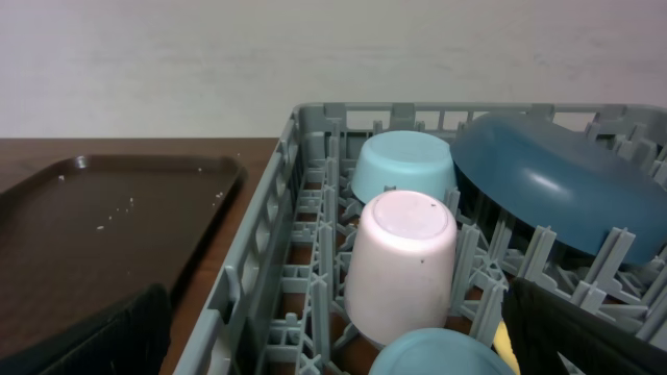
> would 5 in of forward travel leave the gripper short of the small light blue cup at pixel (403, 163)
yes
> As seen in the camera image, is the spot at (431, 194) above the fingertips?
yes
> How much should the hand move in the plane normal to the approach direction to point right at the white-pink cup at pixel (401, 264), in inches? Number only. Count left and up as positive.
(-1.5, -1.8)
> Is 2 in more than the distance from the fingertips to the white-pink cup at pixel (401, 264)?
no
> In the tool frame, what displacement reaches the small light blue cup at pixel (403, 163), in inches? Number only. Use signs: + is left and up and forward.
(-2.7, -1.7, 9.1)
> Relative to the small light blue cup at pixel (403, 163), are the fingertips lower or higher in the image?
lower
